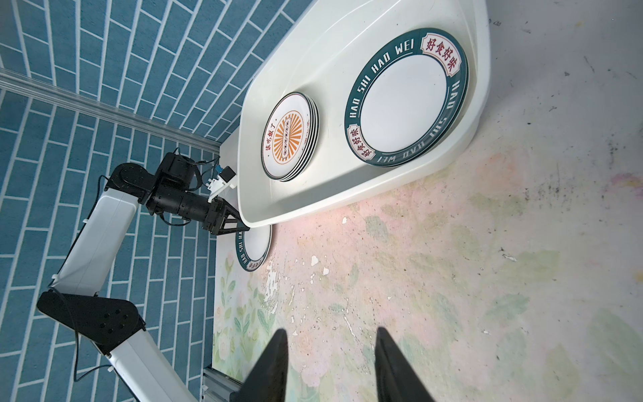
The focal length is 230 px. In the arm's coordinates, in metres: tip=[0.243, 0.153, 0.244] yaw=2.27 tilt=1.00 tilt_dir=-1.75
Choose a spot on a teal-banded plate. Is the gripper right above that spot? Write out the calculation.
Teal-banded plate: pixel (409, 87)
Spot straight below the gripper: (471, 294)
Offset right in the picture: about -0.035 m
Offset up in the picture: about 0.263 m
Picture right, in the arm's axes = (cos(yaw), sin(yaw)) = (cos(2.27), sin(2.27)) = (-0.644, 0.765)
Picture up, in the arm's axes = (-sin(yaw), cos(yaw)) = (-0.765, -0.644)
Move = offset right * picture right + offset up * picture up = -0.035 * (-0.644, 0.765) + 0.263 * (-0.765, -0.644) = (-0.179, -0.196) m
Goal = tip + move = (0.243, 0.153) + (-0.179, -0.196) = (0.064, -0.043) m
Distance to move = sqrt((-0.179)^2 + (-0.196)^2) = 0.265 m
Lined up (within 0.02 m)? 0.265 >= 0.02, so no
